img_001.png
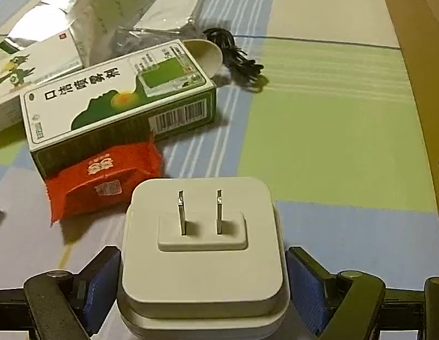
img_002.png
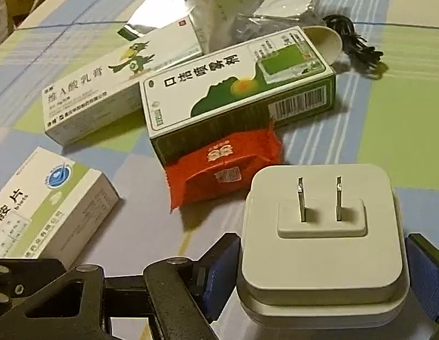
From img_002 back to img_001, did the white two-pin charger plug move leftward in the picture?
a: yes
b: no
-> a
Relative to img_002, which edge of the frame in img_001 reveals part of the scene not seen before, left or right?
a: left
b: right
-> b
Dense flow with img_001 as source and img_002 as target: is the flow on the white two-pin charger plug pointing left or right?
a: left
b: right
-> b
